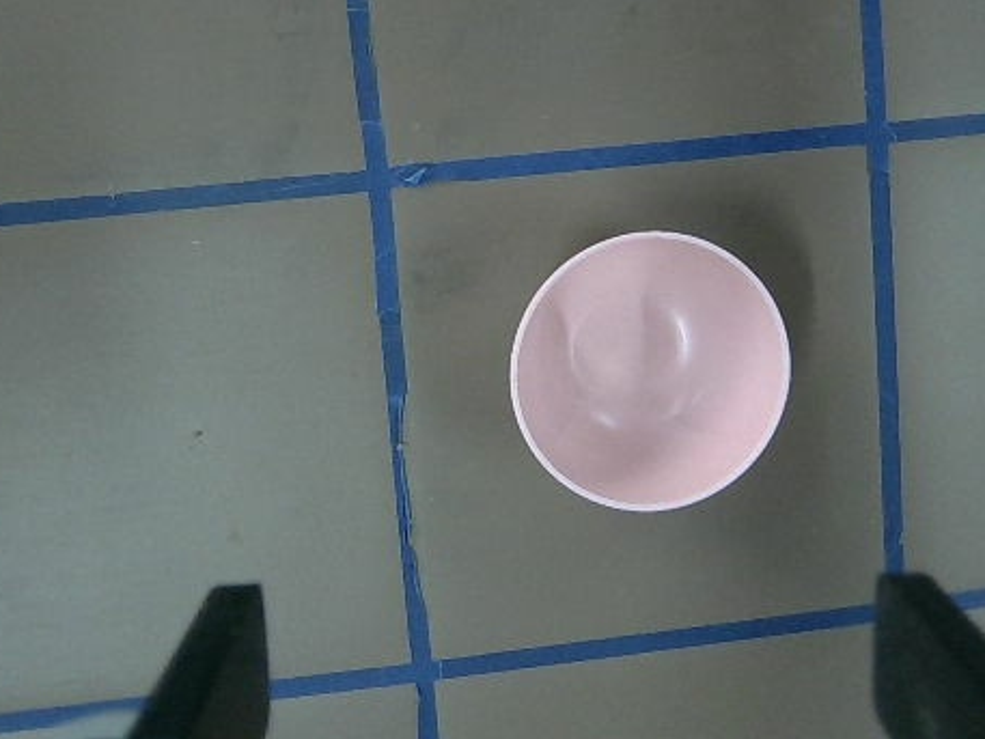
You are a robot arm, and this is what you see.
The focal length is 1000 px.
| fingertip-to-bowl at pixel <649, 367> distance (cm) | 31.4 |
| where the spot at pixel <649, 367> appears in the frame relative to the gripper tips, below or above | above |
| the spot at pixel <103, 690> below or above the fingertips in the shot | below |
